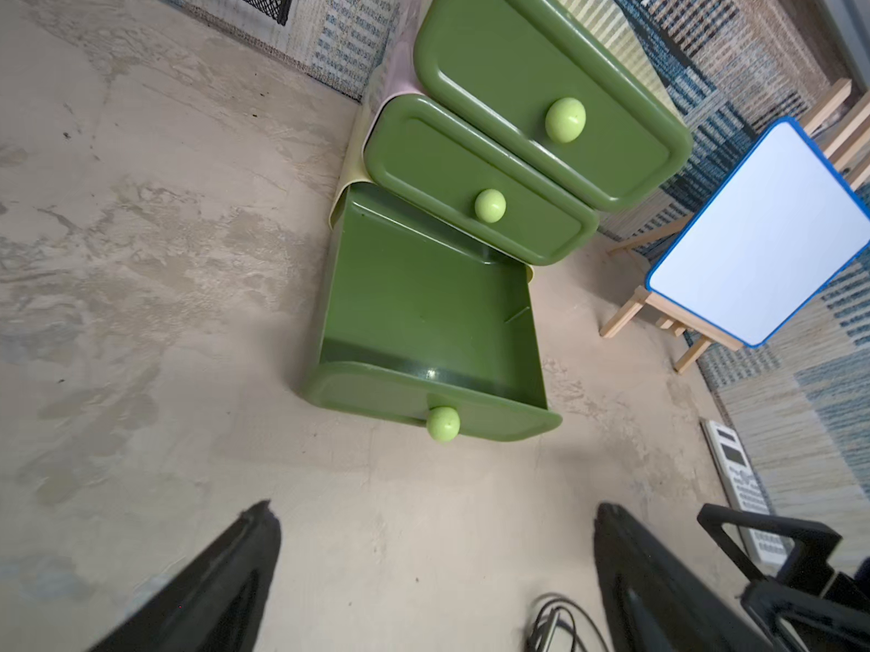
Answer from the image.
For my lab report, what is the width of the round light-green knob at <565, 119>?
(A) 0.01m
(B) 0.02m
(B)
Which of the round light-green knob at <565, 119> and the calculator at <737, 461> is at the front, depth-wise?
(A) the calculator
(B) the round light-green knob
(B)
